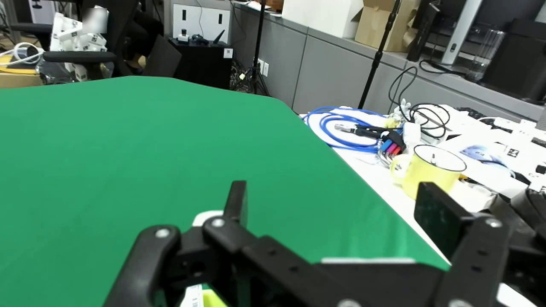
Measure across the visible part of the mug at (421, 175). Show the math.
Actual span: about 11.4 cm
Opposite edges: (407, 195), (441, 148)
Span in the image = sqrt((441 - 407)^2 + (195 - 148)^2) = 58 px
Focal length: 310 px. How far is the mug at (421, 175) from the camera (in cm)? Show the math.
Distance from the camera = focal length * actual span / span in the image = 310 * 11.4 / 58 = 60.9 cm
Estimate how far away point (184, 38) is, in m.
2.609
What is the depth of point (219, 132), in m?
0.663
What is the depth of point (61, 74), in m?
1.415
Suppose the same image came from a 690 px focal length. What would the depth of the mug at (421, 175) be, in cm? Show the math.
Distance from the camera = focal length * actual span / span in the image = 690 * 11.4 / 58 = 135.6 cm
